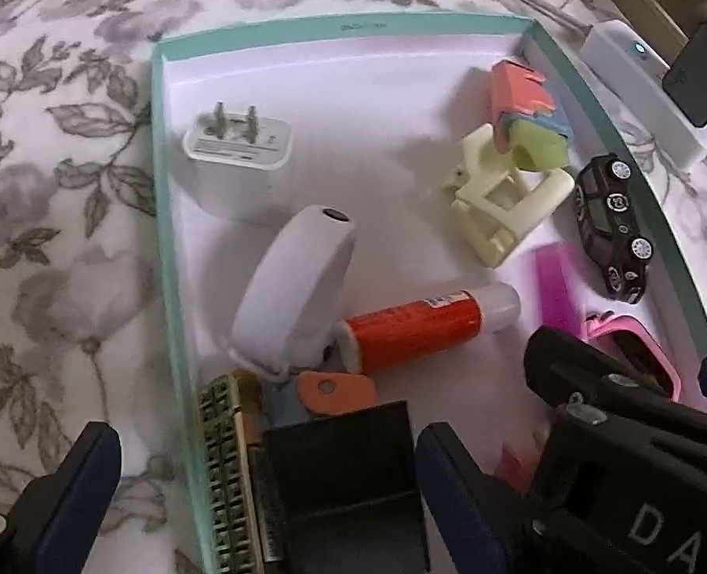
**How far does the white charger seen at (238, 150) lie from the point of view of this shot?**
17.3 cm, roughly.

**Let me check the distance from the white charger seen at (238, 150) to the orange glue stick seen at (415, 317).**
It comes to 9.0 cm.

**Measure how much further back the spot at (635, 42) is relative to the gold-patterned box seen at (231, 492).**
Close to 13.6 cm.

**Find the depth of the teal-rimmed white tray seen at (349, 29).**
The depth is 24.4 cm.

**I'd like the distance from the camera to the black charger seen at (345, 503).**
Maybe 12.0 cm.

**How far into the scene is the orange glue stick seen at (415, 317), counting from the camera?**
The depth is 17.2 cm.

